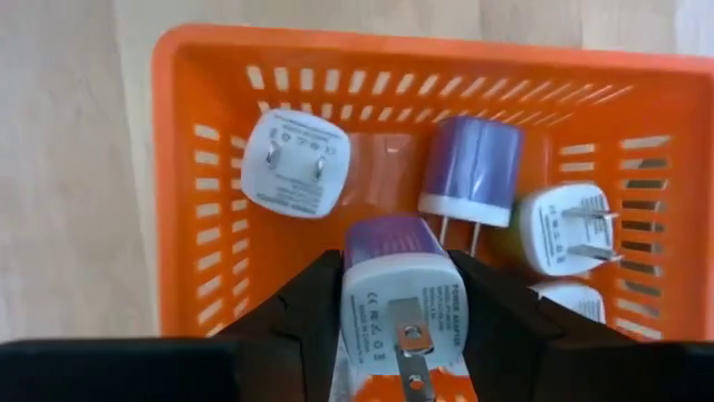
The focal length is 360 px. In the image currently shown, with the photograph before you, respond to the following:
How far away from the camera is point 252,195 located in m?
0.110

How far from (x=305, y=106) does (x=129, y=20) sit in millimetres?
90

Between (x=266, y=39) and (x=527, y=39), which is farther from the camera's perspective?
(x=527, y=39)

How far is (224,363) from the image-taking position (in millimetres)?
35

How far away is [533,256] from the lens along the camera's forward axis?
130mm

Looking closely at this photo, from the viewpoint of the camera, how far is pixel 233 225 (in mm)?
125

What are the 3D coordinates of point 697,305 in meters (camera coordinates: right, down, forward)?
(0.110, 0.033, 0.116)

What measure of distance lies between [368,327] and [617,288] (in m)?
0.116

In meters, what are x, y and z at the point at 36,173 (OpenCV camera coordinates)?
(-0.127, -0.012, 0.142)

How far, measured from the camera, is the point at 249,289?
0.140 m

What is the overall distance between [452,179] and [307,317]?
0.080 m

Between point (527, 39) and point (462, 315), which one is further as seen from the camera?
point (527, 39)

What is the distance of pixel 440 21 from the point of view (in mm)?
170

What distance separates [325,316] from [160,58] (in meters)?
0.071

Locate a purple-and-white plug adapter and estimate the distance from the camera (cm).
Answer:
(396,293), 8.1 cm

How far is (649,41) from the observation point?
0.186 metres

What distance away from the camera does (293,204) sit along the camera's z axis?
111 mm

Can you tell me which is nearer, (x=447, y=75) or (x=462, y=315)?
(x=462, y=315)
